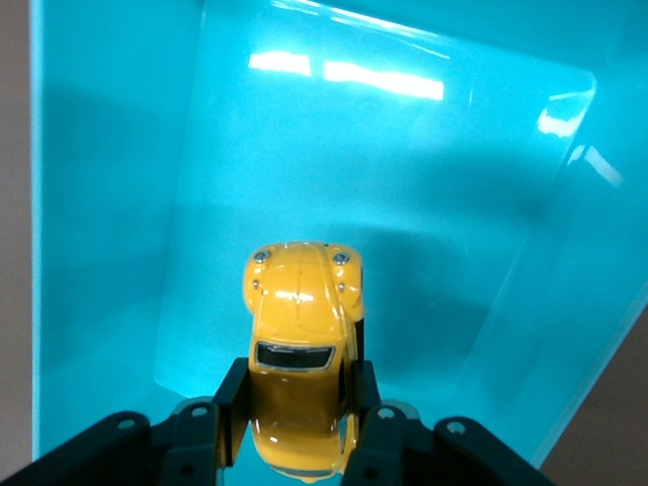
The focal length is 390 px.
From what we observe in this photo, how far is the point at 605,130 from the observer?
18.6 cm

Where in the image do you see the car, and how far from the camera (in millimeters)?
[300, 343], 142 millimeters

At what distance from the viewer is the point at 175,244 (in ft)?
0.894

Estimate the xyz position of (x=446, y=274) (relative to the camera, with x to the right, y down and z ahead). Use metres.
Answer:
(0.073, 0.017, 0.242)

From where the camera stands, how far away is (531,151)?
211 mm

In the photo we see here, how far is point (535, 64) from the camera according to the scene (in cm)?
19.9

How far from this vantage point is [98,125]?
0.183m

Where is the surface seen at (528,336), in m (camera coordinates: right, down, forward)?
(0.107, 0.047, 0.207)

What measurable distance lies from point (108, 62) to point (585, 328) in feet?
0.798

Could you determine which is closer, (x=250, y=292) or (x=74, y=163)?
(x=250, y=292)

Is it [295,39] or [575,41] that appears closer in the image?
[575,41]

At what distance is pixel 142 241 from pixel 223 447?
162 millimetres

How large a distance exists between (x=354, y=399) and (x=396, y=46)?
182 millimetres

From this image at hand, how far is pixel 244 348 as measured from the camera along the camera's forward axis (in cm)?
29.1

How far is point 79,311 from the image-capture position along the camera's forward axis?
213 millimetres

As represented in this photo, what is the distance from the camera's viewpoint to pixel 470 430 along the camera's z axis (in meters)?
0.106

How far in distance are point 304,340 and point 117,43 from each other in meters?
0.158

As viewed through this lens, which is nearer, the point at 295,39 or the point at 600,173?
the point at 600,173
